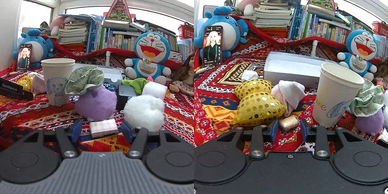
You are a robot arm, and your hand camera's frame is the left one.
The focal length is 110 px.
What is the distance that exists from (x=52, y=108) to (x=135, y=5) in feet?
2.909

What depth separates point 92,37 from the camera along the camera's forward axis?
59.9cm

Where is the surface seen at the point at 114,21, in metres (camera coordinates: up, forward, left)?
(0.470, 0.570, -0.101)

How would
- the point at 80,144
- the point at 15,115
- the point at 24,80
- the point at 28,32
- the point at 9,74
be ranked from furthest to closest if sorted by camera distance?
the point at 28,32
the point at 9,74
the point at 24,80
the point at 15,115
the point at 80,144

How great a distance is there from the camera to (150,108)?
0.171 meters

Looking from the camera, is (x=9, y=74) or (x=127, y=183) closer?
(x=127, y=183)

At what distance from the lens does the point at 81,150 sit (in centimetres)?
13.8

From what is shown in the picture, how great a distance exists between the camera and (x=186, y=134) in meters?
0.159

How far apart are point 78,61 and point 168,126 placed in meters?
0.580

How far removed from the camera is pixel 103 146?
0.477 ft

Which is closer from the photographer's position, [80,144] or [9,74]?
[80,144]

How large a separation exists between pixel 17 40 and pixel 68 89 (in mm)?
623

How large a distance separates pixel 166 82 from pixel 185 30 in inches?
17.36

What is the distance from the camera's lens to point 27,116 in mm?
188

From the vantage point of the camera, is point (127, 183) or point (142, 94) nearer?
point (127, 183)

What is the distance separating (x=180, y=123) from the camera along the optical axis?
196 millimetres

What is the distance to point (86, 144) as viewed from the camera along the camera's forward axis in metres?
0.148

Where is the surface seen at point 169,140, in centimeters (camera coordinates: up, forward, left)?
(-3.4, 6.9, -5.6)

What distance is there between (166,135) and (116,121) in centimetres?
13.0

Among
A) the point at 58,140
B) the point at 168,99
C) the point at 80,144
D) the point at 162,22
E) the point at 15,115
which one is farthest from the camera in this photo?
the point at 162,22

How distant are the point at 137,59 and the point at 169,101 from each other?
10.61 inches

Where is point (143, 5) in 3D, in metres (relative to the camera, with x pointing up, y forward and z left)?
(0.688, 0.567, -0.338)

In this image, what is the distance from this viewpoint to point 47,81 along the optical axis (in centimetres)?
21.6
